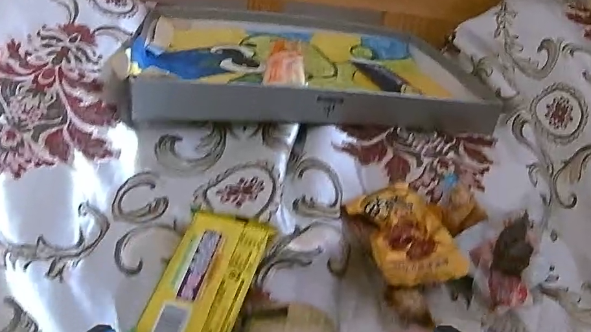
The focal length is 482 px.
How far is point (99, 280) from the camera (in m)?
0.281
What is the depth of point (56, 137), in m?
0.334
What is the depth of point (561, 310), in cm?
28.4
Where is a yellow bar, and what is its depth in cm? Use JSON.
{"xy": [201, 290], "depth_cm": 27.3}
